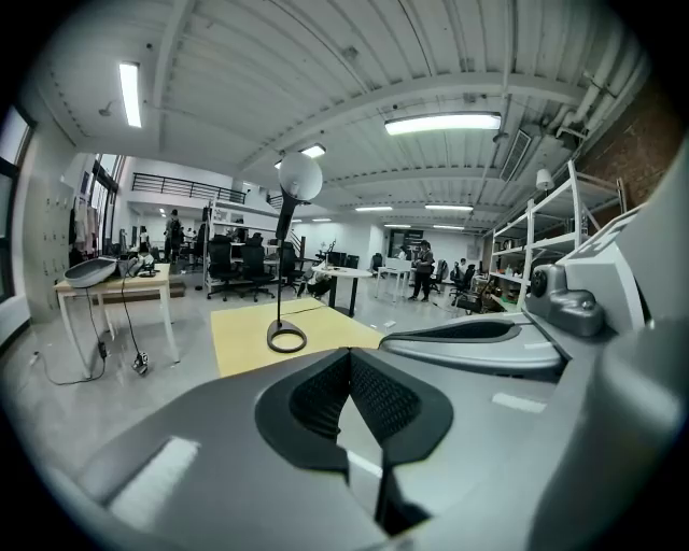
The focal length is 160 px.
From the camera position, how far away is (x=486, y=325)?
10.1 centimetres

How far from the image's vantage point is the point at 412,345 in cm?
9.2

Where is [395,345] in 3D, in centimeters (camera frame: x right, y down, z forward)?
(2.8, 5.0, 9.8)

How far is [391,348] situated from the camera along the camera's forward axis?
9.9 cm

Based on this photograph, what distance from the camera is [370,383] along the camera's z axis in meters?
0.079

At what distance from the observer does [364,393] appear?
0.084 meters

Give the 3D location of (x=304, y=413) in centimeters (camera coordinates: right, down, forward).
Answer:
(-2.3, 6.9, 6.1)

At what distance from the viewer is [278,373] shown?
7.0 centimetres

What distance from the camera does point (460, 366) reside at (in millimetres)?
68

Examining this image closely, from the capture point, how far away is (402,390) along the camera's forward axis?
6.0cm

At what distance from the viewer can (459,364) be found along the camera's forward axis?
0.225ft

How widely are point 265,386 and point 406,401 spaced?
63mm

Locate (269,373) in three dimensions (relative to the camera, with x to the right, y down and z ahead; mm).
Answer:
(-42, 53, 69)
